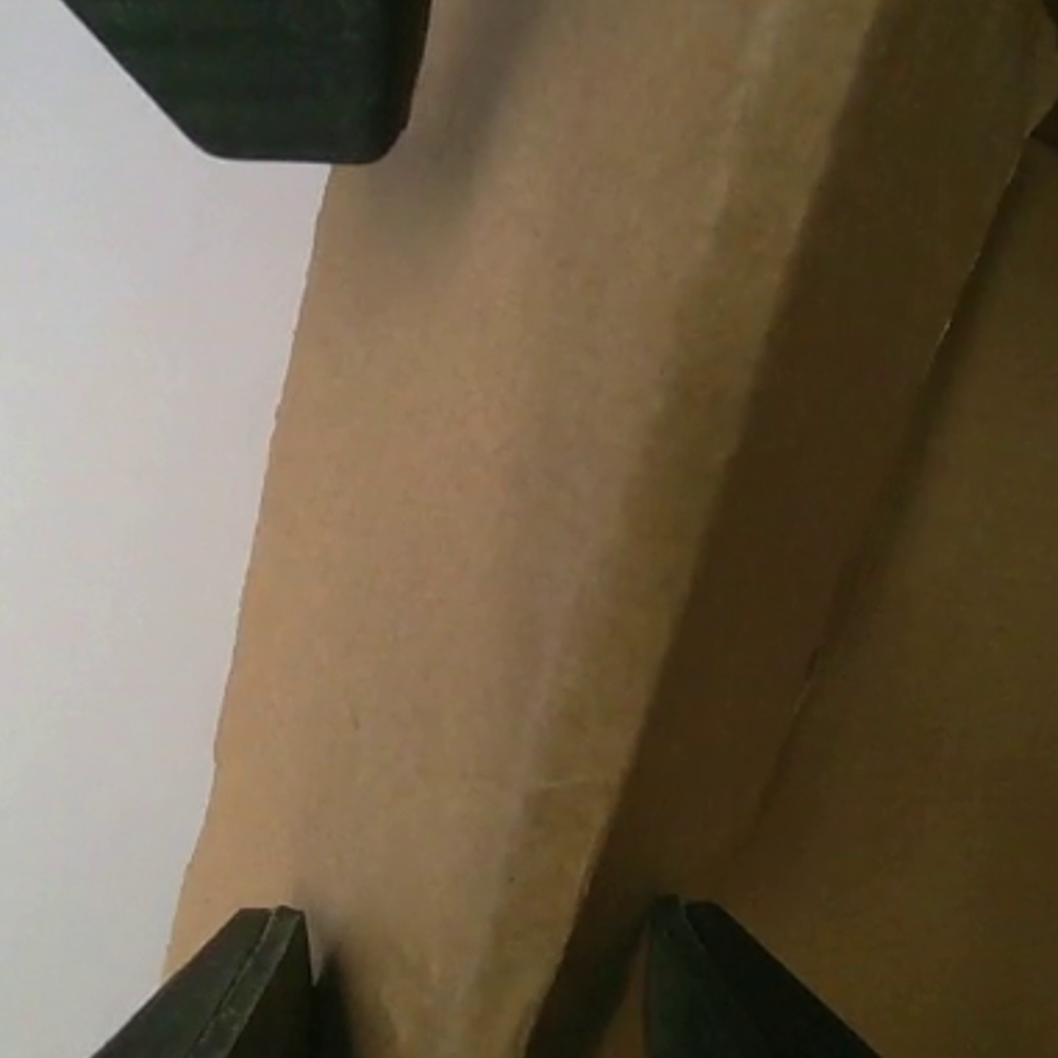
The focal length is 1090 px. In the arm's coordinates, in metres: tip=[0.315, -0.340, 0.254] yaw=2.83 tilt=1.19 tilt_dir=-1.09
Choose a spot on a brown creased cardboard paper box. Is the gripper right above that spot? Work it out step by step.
Brown creased cardboard paper box: at (659, 584)
Spot straight below the gripper: (482, 969)
Gap right in the picture ≈ 0.033 m
Gap up in the picture ≈ 0.026 m
Picture right, in the arm's axes = (cos(yaw), sin(yaw)) = (cos(2.83), sin(2.83)) = (-0.952, 0.307)
Picture up, in the arm's axes = (-sin(yaw), cos(yaw)) = (-0.307, -0.952)
Move = gap right × picture right + gap up × picture up = 0.033 × (-0.952, 0.307) + 0.026 × (-0.307, -0.952) = (-0.039, -0.015) m
Target = tip + move = (0.315, -0.340) + (-0.039, -0.015) = (0.276, -0.355) m
Distance to move = √((-0.039)² + (-0.015)²) = 0.042 m
Lined up (within 0.02 m)? 0.042 ≥ 0.02, so no
